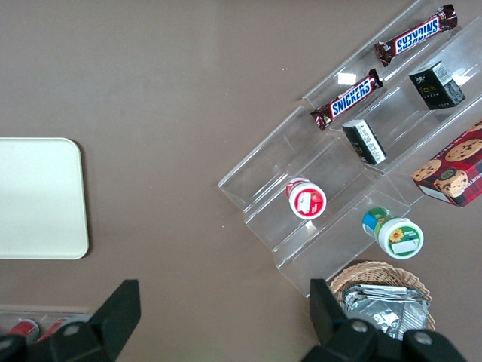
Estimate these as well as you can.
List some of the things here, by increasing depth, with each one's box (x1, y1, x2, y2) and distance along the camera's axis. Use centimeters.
white green bottle: [362, 207, 424, 259], 37.6 cm
white red jar: [285, 177, 327, 219], 40.9 cm
small black box: [342, 119, 386, 165], 43.5 cm
brown candy bar: [310, 69, 383, 130], 52.7 cm
clear plastic organizer: [218, 1, 482, 295], 55.6 cm
wicker basket: [330, 262, 435, 330], 62.0 cm

